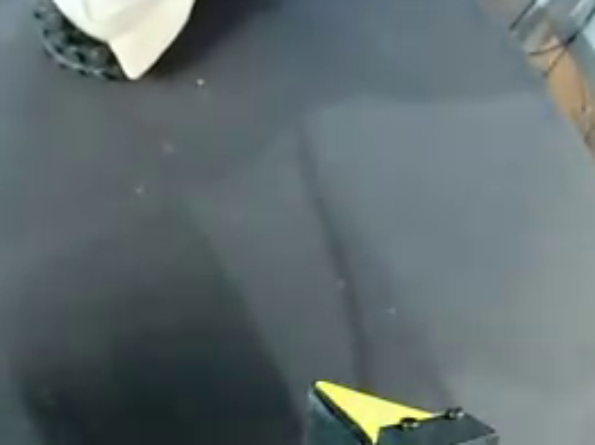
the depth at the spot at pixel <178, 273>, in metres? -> 0.294
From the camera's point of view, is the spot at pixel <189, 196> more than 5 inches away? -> Yes.
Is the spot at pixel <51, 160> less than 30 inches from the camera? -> Yes.
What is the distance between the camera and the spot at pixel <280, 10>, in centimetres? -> 37.6
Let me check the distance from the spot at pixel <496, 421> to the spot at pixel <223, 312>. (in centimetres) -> 23.4
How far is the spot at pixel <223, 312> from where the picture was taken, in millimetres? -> 296
